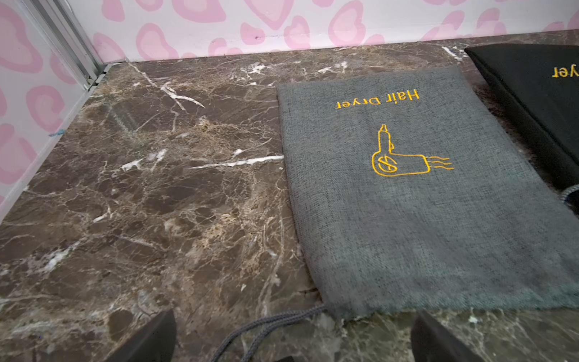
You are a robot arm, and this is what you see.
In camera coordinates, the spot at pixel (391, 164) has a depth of 21 centimeters.
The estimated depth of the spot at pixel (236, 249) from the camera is 18 centimeters.
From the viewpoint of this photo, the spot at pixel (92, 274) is 17 centimeters away.
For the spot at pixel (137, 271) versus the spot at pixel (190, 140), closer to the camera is the spot at pixel (137, 271).
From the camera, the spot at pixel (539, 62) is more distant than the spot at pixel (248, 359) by 12 centimeters.
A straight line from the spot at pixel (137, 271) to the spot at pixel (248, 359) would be 10 centimeters long.
